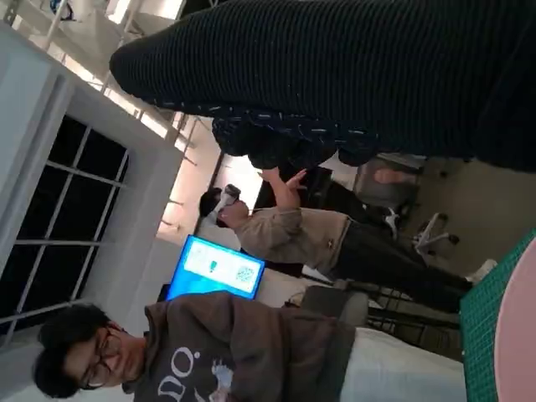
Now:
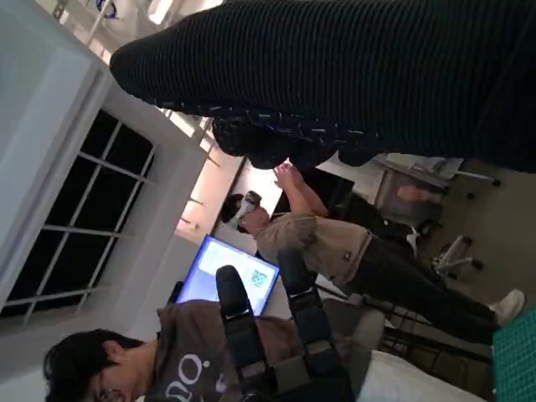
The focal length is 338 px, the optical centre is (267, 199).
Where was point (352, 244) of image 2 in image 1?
[333, 231]
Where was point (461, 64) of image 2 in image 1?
on the gripper
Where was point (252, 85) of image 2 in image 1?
on the gripper
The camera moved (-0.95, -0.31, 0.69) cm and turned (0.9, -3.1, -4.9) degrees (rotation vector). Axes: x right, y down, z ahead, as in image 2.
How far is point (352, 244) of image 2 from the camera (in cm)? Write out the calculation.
In image 1: (333, 231)
Lens distortion: small
Corrected for the turn = (333, 231) rotated by (-0.9, 3.1, 4.9) degrees = (349, 243)
Disparity in x = 349 - 352 = -3 px, too small to triangulate
Estimated depth ≈ 118.3 cm
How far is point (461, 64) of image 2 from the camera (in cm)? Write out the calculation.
In image 1: it moves with the camera, so can't triangulate
Estimated depth ≈ 6.1 cm
